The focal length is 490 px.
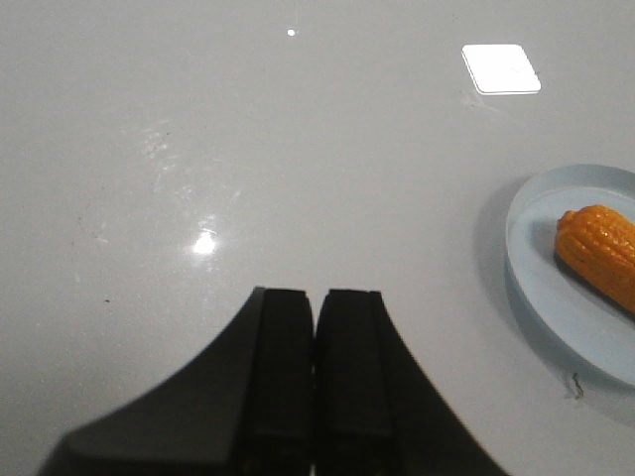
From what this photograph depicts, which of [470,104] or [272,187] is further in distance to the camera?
[470,104]

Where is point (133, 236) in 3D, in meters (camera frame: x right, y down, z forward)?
(-0.133, 0.015, 0.352)

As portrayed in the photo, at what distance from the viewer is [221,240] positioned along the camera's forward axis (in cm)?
35.7

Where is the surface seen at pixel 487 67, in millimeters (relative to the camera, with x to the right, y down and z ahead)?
(172, -151, 498)

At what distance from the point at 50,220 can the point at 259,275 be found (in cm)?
15.6

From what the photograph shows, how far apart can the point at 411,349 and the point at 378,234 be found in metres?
0.09

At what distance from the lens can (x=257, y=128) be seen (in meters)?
0.42

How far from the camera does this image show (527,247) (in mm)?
375

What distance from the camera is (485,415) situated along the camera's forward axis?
1.005 feet

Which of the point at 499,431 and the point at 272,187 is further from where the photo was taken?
the point at 272,187

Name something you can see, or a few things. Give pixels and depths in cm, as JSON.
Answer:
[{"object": "corn", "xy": [601, 249], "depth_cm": 34.1}, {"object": "plate", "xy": [540, 288], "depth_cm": 35.7}]

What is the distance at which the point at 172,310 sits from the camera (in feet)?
1.06

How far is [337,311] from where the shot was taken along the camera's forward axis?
0.10 metres

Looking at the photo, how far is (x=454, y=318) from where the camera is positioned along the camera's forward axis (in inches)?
13.39

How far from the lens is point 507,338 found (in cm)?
33.6

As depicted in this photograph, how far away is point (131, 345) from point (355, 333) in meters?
0.25

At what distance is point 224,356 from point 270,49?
1.451ft

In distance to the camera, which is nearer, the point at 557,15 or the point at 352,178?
the point at 352,178
